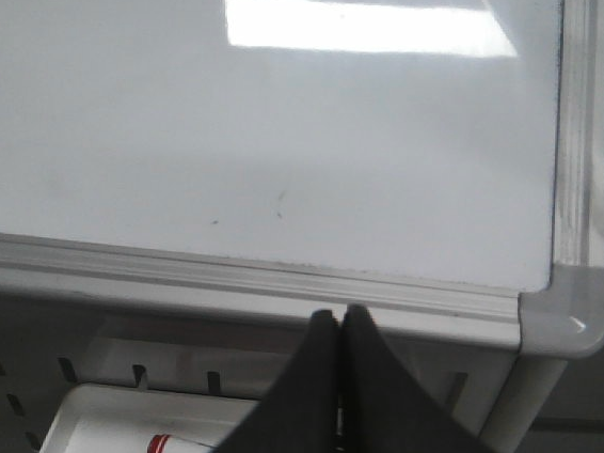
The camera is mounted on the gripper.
- Are the robot's fingers to the left of the white tray seen at (x=115, y=430)?
A: No
B: Yes
- A
- Does steering the gripper right carry it away from the red-banded marker seen at (x=184, y=450)?
A: Yes
B: No
- A
